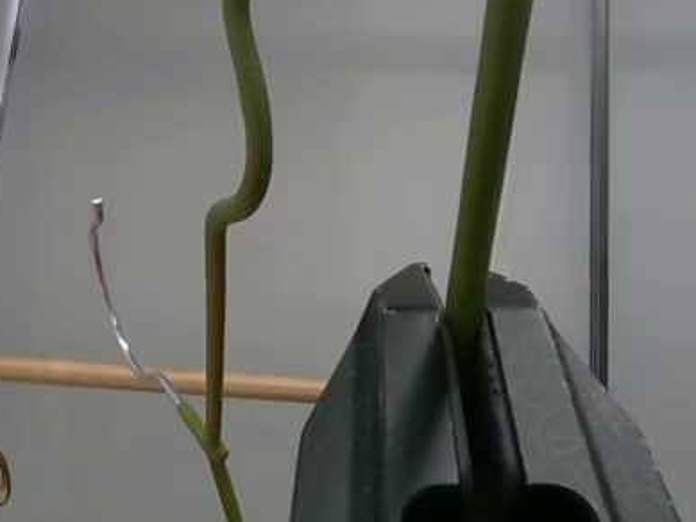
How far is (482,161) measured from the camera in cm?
7.4

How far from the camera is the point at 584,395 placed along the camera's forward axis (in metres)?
0.07

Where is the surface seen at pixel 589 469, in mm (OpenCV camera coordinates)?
(22, 19, 64)

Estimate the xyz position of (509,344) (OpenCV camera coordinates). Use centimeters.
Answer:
(1.7, 0.9, 7.4)

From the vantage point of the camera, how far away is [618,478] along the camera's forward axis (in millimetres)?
64

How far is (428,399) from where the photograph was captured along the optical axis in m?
0.07

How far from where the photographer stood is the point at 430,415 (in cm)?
6.7

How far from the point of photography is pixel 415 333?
2.94 inches

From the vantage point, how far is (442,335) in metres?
0.07

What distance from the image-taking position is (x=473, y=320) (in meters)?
0.08

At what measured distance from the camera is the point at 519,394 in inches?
2.69
